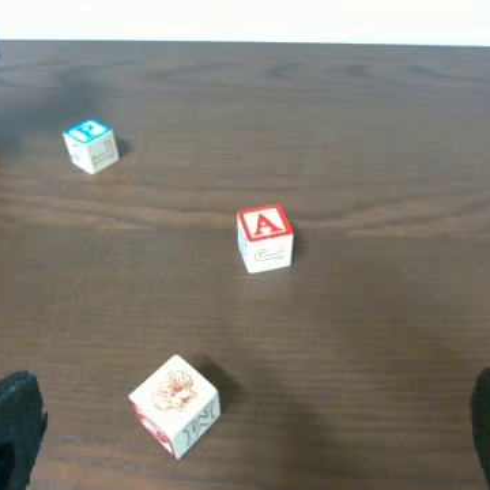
- width of the red flower drawing (centimetres): 1.9
